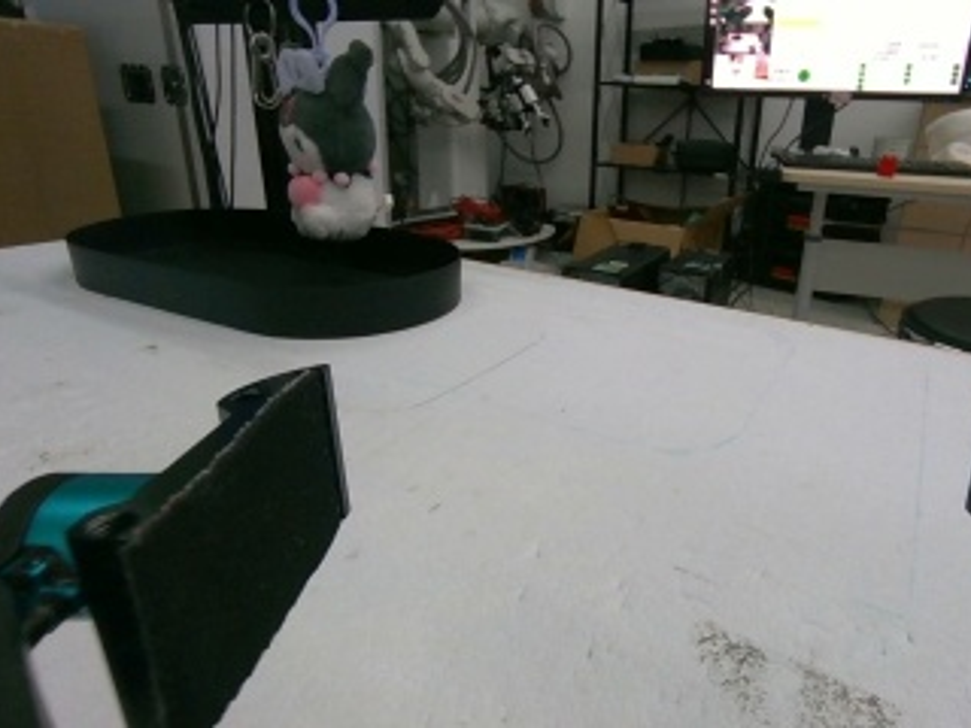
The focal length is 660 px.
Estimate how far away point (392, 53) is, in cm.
259.4
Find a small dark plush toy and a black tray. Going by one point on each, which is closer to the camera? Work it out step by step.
Small dark plush toy: at (329, 128), depth ≈ 41.7 cm
Black tray: at (198, 280), depth ≈ 37.5 cm
Depths: 37.5 < 41.7
Closer to the camera: black tray
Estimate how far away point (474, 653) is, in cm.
16.8
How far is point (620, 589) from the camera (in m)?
0.19
